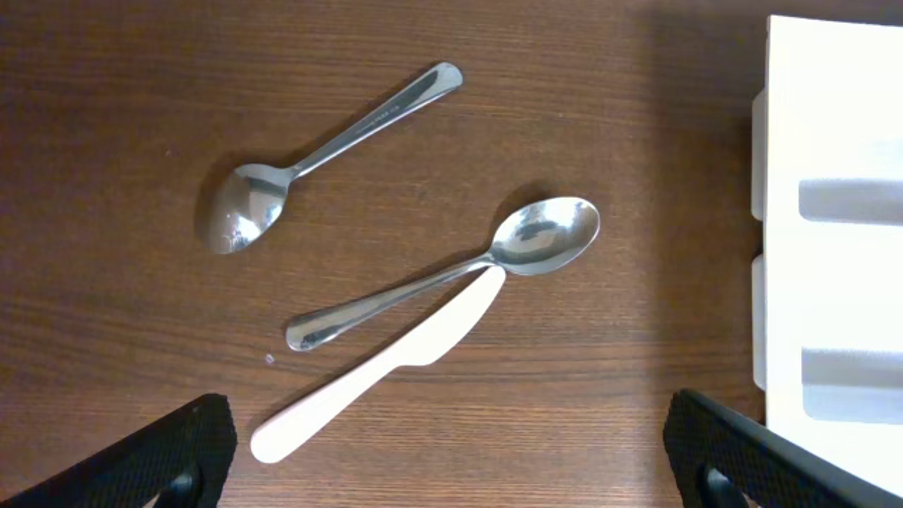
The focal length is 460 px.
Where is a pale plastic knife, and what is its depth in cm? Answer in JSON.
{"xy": [287, 431], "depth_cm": 26.3}
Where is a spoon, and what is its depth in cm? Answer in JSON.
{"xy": [543, 234], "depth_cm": 27.8}
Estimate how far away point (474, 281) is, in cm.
27.5
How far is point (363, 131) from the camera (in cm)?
28.3
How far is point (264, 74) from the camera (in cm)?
28.7
